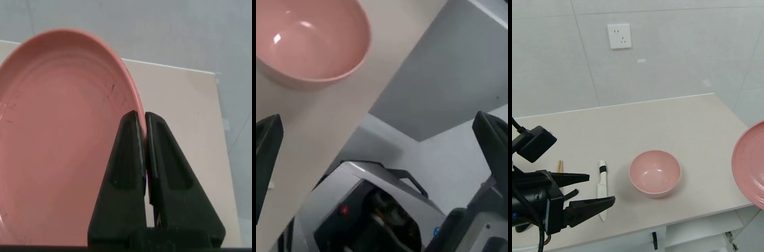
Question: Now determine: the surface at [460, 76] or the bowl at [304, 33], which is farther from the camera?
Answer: the surface at [460, 76]

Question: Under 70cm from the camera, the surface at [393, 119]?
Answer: no

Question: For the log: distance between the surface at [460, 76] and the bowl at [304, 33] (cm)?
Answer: roughly 58.0cm

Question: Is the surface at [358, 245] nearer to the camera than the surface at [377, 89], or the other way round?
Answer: the surface at [377, 89]

